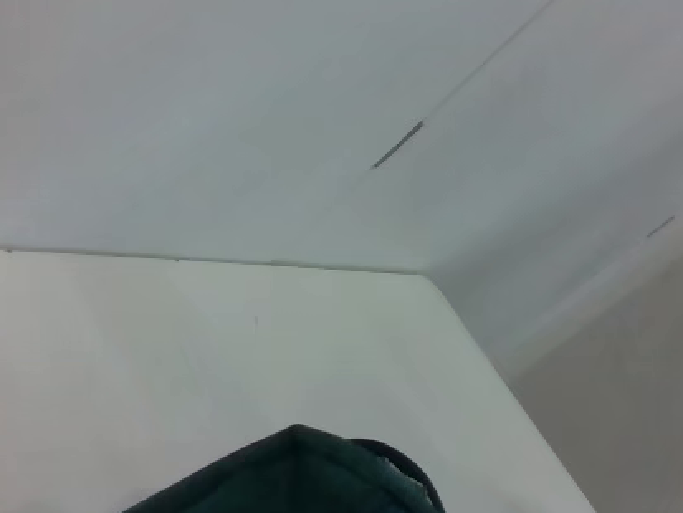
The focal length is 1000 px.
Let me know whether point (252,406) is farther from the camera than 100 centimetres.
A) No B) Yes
A) No
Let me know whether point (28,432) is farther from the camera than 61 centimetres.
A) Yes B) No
B) No
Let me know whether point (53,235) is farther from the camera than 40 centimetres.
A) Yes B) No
A) Yes
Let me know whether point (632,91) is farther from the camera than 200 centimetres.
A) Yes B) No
B) No
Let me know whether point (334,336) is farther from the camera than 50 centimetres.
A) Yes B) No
A) Yes
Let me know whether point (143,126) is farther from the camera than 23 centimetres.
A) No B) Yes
B) Yes
